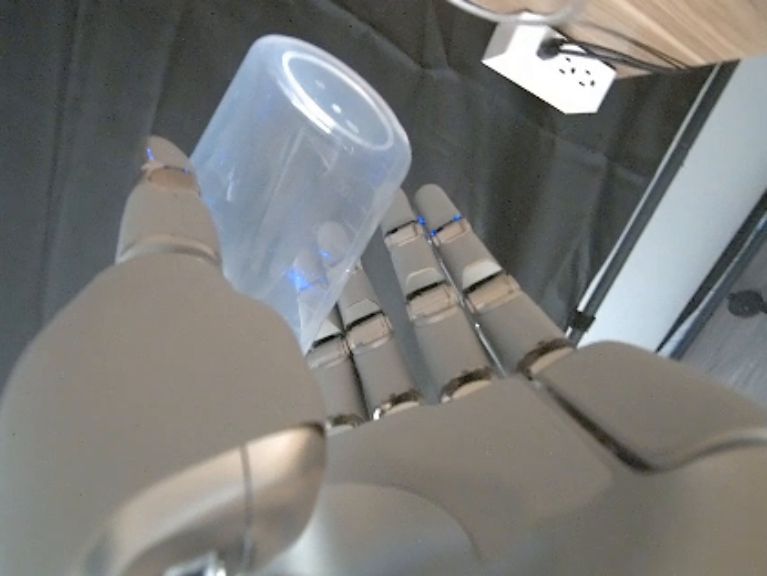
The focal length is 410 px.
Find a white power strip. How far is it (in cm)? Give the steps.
Position in the image: (567, 81)
Opposite edges: (494, 31), (602, 98)
Apparent size = √((602 - 494)² + (98 - 31)²) = 127 px
Real size ≈ 15.4 cm
Depth = focal length · real size / apparent size = 410 · 15.4 / 127 = 49.7 cm
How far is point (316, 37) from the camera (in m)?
0.50
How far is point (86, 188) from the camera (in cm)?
53.9
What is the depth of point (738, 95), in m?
1.27
